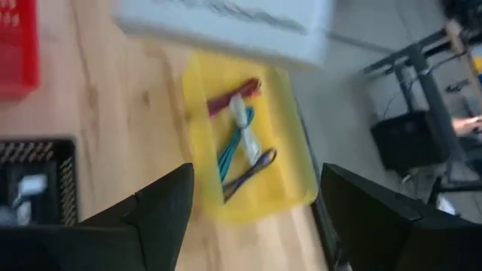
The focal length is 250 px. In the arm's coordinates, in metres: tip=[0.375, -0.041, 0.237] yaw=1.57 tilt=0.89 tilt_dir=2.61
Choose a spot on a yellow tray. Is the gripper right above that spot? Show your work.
Yellow tray: pixel (290, 161)
Going straight down, the gripper lands at: (142, 211)
Gap right in the image ~ 0.247 m
Gap up in the image ~ 0.100 m
Image right, in the arm's axes = (cos(yaw), sin(yaw)) = (cos(1.57), sin(1.57)) = (0.001, 1.000)
Image up, in the arm's axes = (-sin(yaw), cos(yaw)) = (-1.000, 0.001)
Move = gap right * image right + gap up * image up = 0.247 * (0.001, 1.000) + 0.100 * (-1.000, 0.001) = (-0.100, 0.247) m
Goal = tip + move = (0.375, -0.041) + (-0.100, 0.247) = (0.275, 0.206) m
Length of the move = sqrt((-0.100)**2 + 0.247**2) = 0.266 m
Lined up (within 0.02 m)? 0.266 >= 0.02, so no
